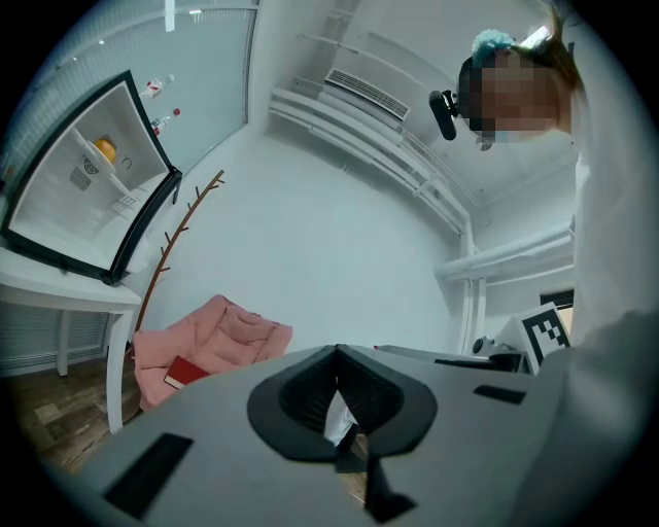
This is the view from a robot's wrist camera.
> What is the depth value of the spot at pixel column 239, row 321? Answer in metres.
0.90 metres.
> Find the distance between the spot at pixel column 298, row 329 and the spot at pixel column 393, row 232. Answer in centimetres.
142 centimetres.
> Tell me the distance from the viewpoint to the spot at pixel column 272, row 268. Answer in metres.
1.18 metres.
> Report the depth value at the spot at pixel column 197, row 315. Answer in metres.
0.75 metres.
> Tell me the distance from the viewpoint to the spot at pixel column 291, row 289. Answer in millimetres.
1181 millimetres.
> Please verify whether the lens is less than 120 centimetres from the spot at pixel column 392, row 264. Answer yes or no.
No.
